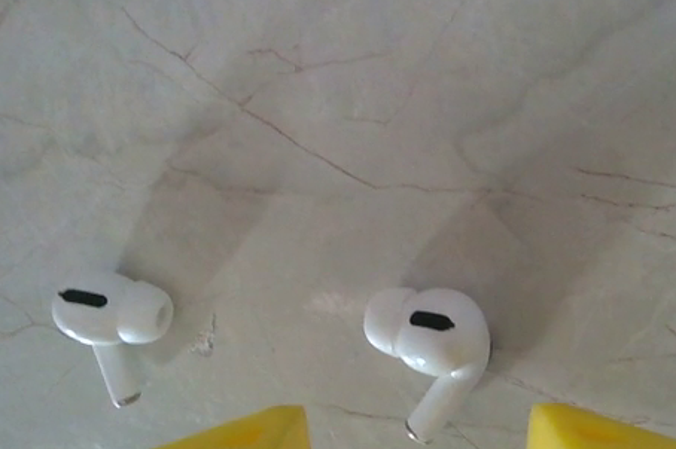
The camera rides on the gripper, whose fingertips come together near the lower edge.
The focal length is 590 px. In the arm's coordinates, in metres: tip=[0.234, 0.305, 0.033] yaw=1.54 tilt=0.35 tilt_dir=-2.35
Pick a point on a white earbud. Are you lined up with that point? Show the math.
White earbud: at (435, 330)
Going straight down, the gripper lands at: (441, 379)
Gap right in the image ≈ 0.000 m
Gap up in the image ≈ 0.011 m
Image right, in the arm's axes = (cos(yaw), sin(yaw)) = (cos(1.54), sin(1.54)) = (0.031, 1.000)
Image up, in the arm's axes = (-sin(yaw), cos(yaw)) = (-1.000, 0.031)
Move = gap right × image right + gap up × image up = 0.000 × (0.031, 1.000) + 0.011 × (-1.000, 0.031) = (-0.011, 0.000) m
Goal = tip + move = (0.234, 0.305) + (-0.011, 0.000) = (0.223, 0.305) m
Length of the move = √((-0.011)² + 0.000²) = 0.011 m
Lined up (within 0.02 m)? 0.011 < 0.02, so yes
